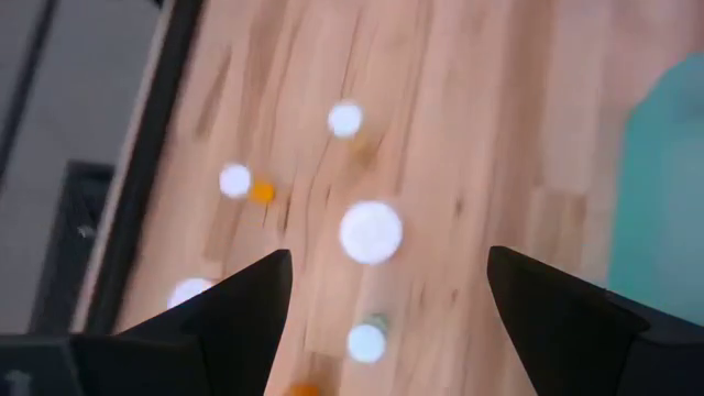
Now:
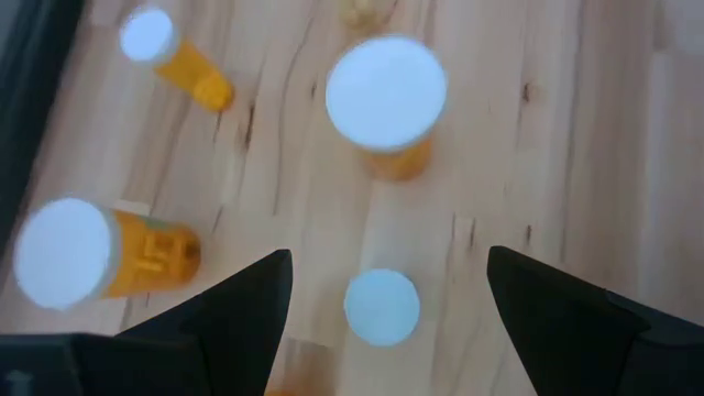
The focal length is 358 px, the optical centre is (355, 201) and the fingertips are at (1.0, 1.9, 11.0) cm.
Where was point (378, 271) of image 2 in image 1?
[366, 317]
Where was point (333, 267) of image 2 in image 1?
[339, 312]
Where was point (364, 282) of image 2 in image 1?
[357, 323]
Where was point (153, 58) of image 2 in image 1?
[238, 195]
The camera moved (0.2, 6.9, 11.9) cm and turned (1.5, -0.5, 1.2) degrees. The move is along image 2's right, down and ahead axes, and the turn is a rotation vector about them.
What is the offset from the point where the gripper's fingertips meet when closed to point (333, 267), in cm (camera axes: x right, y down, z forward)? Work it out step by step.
Same point in image 1: (339, 312)
Lens distortion: small
Without the rotation = (339, 312) rotated by (-1.5, 0.5, -1.2) degrees = (344, 323)
Shift in y = 323 - 267 = 56 px
Pixels from centre = 323 - 201 = 122 px
Depth = (focal length * move down - pixels from centre * move ahead) / shift = (358 * 6.9 - 122 * 11.9) / 56 = (2470.2 - 1451.8) / 56 = 1018.4 / 56 = 18.2 cm
Right of the camera = (x - centre x) * depth / focal length = (333 - 355) * 18.2 / 358 = -1.1 cm
Down from the camera = (y - centre y) * depth / focal length = (267 - 201) * 18.2 / 358 = 3.4 cm
From the fingertips = (right, down, depth) - fingertips = (-1.1, 3.4, 18.2) - (1.0, 1.9, 11.0) = (-2.1, 1.5, 7.2) cm
Is that point where the fingertips would close? no
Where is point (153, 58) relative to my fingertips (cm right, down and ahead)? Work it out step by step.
Same point in image 1: (238, 195)
Lens distortion: small
Without the rotation = (238, 195) rotated by (-1.5, 0.5, -1.2) degrees = (241, 207)
Shift in y = 207 - 58 = 149 px
Pixels from centre = 207 - 201 = 6 px
Depth = (focal length * move down - pixels from centre * move ahead) / shift = (358 * 6.9 - 6 * 11.9) / 149 = (2470.2 - 71.4) / 149 = 2398.8 / 149 = 16.1 cm
Right of the camera = (x - centre x) * depth / focal length = (153 - 355) * 16.1 / 358 = -9.1 cm
Down from the camera = (y - centre y) * depth / focal length = (58 - 201) * 16.1 / 358 = -6.4 cm
From the fingertips = (right, down, depth) - fingertips = (-9.1, -6.4, 16.1) - (1.0, 1.9, 11.0) = (-10.1, -8.3, 5.1) cm
Is that point where the fingertips would close? no
